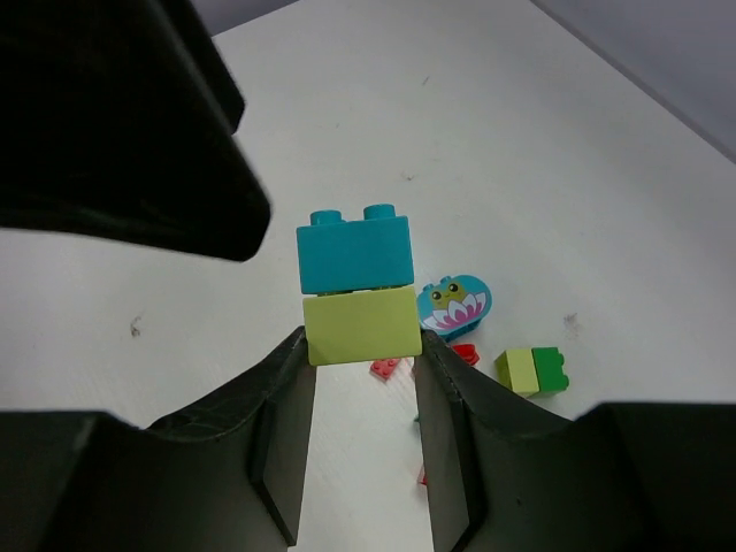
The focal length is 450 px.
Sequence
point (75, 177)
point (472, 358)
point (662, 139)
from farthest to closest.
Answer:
point (662, 139) → point (472, 358) → point (75, 177)

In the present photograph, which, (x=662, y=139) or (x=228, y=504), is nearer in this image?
(x=228, y=504)

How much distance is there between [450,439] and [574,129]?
46.2cm

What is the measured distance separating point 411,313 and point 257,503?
0.06m

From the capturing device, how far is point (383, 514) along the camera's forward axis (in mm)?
309

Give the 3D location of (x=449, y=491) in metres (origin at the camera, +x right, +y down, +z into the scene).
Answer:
(0.016, 0.041, 0.084)

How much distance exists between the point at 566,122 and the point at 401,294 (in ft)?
1.39

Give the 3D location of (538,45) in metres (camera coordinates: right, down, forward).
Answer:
(0.199, -0.261, 0.511)

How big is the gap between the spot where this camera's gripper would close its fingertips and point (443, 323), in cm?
19.7

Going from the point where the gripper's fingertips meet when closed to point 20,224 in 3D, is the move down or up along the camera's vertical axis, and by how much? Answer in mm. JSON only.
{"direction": "up", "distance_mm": 28}

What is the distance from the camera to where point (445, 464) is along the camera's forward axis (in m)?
0.09

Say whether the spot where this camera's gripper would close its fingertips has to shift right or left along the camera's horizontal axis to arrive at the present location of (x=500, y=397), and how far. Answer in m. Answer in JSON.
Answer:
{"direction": "right", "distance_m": 0.026}

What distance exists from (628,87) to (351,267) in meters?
0.50

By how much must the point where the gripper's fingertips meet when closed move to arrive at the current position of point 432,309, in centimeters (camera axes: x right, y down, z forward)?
(5.2, 0.6, 19.1)

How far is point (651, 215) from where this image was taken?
1.363 feet

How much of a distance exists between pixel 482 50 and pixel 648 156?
0.21m

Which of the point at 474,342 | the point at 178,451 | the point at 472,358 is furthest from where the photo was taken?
the point at 474,342

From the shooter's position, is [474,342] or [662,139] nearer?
[474,342]

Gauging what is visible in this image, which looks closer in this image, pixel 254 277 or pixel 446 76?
pixel 254 277

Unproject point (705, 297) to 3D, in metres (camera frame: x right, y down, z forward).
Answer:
(0.290, 0.020, 0.381)

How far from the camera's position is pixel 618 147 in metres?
0.45

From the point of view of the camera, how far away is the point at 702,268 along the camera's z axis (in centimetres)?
39.2

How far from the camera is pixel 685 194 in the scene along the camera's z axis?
42.5cm

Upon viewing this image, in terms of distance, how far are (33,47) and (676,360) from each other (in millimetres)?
430

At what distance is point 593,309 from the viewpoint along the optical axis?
1.230ft

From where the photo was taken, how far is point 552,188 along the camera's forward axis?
42.7 centimetres

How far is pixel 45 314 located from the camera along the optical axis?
367mm
